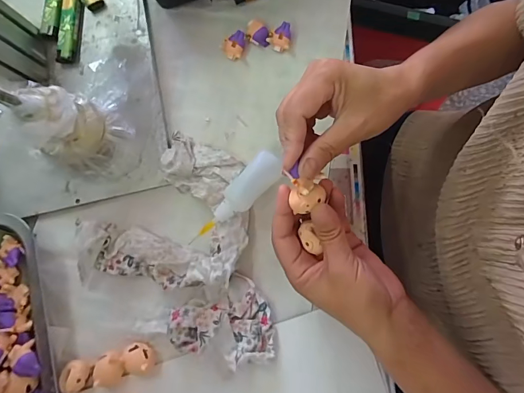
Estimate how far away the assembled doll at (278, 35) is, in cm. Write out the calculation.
Edge pixels: (284, 21), (284, 52)
Actual span ≈ 3.5 cm
Span in the image = 52 − 21 = 31 px
Focal length ≈ 370 px
Distance from the camera = focal length × actual span / span in the image = 370 × 3.5 / 31 = 41.8 cm
